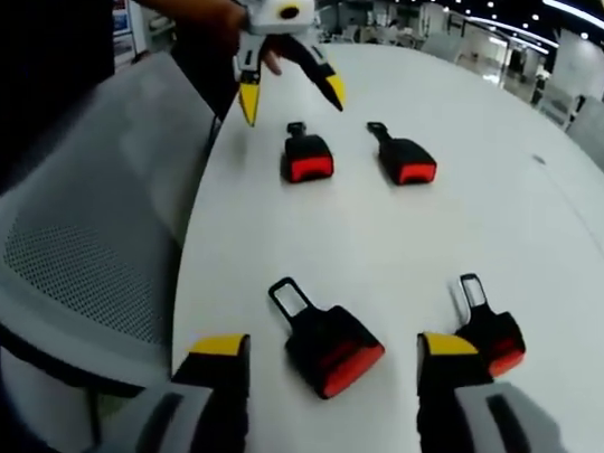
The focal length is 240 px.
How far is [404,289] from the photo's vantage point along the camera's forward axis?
165 mm

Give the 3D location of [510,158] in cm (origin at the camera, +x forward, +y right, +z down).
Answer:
(27.8, 35.7, -12.4)

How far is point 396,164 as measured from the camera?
0.228 m

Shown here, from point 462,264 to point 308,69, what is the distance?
28.4cm

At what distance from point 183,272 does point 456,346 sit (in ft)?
0.687

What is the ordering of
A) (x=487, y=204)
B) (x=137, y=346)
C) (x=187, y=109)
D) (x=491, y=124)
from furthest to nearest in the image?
1. (x=491, y=124)
2. (x=187, y=109)
3. (x=487, y=204)
4. (x=137, y=346)

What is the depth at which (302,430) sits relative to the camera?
0.355ft

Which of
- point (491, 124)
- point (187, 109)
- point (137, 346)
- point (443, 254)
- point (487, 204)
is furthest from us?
point (491, 124)

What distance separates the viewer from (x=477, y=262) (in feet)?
0.558

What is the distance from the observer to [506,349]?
0.308 ft

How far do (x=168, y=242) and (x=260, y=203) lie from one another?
0.368 ft

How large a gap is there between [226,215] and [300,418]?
0.635ft

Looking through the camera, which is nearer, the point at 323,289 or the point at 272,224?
the point at 323,289

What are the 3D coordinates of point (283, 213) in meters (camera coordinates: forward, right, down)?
(0.229, -0.018, -0.013)

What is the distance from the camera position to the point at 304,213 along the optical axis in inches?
8.88

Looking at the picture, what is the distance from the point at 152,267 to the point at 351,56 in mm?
1068

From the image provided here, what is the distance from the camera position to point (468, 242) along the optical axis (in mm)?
185

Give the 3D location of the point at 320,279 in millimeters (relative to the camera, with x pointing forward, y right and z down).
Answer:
(179, 14, 40)

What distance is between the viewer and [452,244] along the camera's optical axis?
186 millimetres

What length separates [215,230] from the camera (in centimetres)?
22.2

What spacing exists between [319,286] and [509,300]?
6.76 inches

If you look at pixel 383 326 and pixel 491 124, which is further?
pixel 491 124

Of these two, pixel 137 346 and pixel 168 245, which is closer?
pixel 137 346
